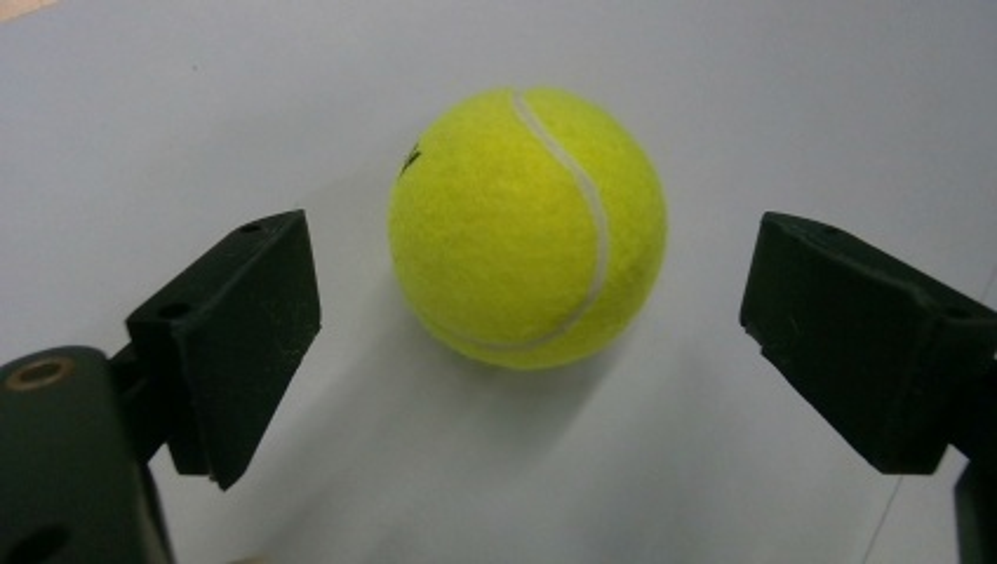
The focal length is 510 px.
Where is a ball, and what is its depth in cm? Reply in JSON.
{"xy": [527, 231], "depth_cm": 9.4}
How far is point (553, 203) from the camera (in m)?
0.09
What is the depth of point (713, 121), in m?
0.20
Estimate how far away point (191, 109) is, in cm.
16.5
